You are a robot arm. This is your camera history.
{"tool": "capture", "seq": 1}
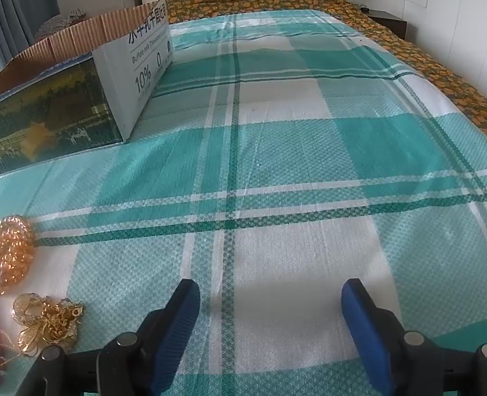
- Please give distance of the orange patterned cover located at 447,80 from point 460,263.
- Close to 113.5cm.
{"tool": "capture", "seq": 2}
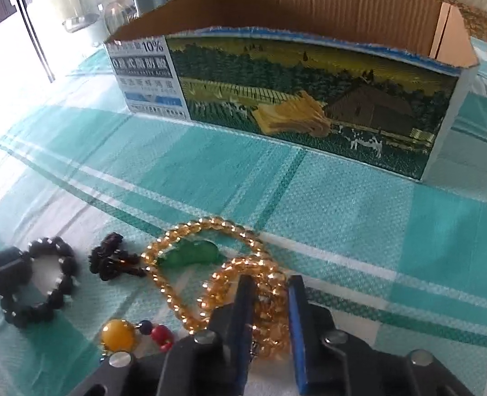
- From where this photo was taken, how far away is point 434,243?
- 13.1cm, roughly.
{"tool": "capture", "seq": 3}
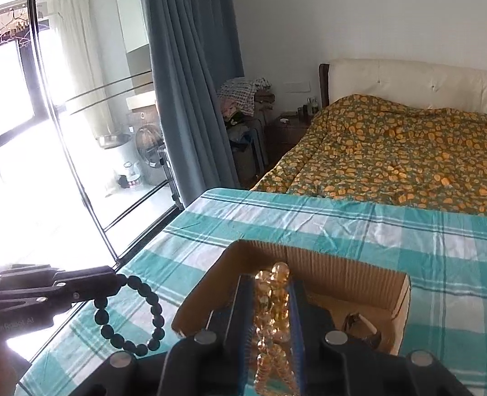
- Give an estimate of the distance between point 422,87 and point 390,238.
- Roughly 176.2cm in a straight line.
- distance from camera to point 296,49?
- It's about 216.4cm away.
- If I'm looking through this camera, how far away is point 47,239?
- Its depth is about 216.2cm.
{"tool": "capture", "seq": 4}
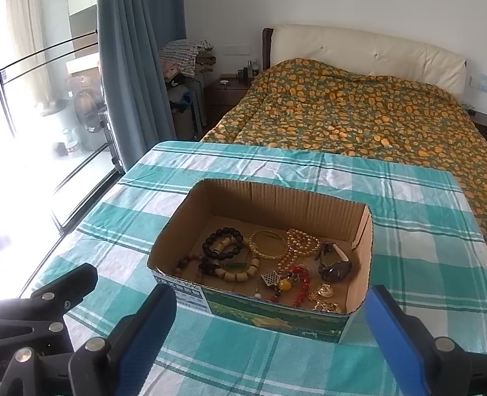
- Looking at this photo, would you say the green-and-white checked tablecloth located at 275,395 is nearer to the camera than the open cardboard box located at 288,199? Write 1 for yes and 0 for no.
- 1
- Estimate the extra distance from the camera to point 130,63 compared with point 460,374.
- 149.3cm more distance.
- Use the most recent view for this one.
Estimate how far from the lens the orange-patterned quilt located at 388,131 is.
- Around 142.2cm.
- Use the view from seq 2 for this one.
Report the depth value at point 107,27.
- About 201.7cm from the camera.
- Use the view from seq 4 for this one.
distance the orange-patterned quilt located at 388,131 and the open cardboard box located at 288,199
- approx 129.0cm
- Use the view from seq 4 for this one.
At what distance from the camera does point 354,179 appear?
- The camera is 60.7cm from point 354,179.
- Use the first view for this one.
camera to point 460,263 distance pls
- It's 11.2cm away.
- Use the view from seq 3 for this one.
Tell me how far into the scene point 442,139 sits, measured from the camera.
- Point 442,139 sits about 145.0cm away.
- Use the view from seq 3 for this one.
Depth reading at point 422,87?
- Approximately 163.6cm.
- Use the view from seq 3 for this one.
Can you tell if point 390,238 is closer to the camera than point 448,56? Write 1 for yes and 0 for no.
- 1
